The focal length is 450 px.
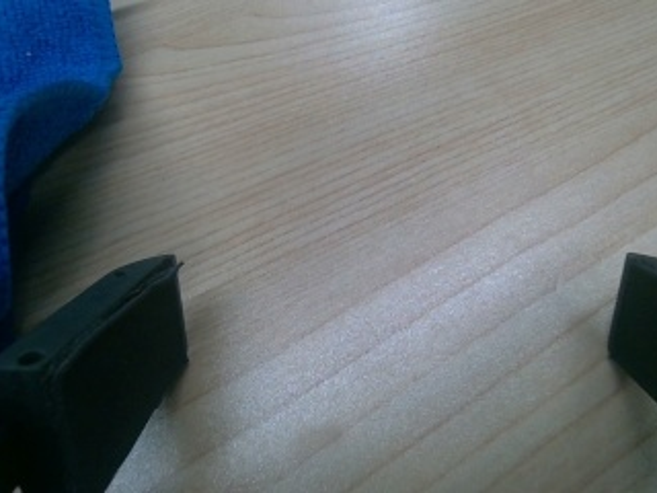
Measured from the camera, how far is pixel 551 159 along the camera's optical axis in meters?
0.116

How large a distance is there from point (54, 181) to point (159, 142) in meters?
0.029

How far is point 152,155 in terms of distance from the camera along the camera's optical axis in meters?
0.123

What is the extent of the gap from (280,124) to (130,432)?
0.086 metres

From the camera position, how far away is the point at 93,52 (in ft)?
0.417

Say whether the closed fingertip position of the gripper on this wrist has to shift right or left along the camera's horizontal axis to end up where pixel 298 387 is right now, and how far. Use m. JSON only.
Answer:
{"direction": "left", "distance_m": 0.021}

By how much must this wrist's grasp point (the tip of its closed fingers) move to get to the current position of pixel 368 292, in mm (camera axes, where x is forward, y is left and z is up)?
(-11, 6, -3)

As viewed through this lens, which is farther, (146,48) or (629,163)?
(146,48)

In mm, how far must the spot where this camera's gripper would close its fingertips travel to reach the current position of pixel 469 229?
23

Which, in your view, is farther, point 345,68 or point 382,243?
point 345,68

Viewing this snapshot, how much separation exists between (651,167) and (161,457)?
0.136 meters

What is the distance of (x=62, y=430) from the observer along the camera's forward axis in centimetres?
5.6

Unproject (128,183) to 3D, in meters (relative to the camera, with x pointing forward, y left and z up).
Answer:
(0.119, 0.052, 0.016)

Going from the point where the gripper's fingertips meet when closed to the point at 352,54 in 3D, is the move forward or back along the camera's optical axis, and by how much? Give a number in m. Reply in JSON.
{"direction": "forward", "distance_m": 0.024}

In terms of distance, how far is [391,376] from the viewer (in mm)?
93

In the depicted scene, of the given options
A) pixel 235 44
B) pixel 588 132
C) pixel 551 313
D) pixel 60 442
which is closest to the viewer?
pixel 60 442

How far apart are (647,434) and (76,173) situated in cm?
14.7

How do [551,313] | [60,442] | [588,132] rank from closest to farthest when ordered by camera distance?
[60,442] → [551,313] → [588,132]

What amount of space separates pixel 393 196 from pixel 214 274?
48 mm

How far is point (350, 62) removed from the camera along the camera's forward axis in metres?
0.136

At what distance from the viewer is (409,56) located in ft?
0.445

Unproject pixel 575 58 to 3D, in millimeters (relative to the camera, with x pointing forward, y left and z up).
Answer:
(132, -76, 58)

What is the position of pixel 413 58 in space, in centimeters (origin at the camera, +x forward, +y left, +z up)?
(13.5, -2.6, 5.7)

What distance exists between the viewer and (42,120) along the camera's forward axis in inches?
3.72

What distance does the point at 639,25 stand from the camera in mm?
137

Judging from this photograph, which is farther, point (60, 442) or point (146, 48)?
point (146, 48)
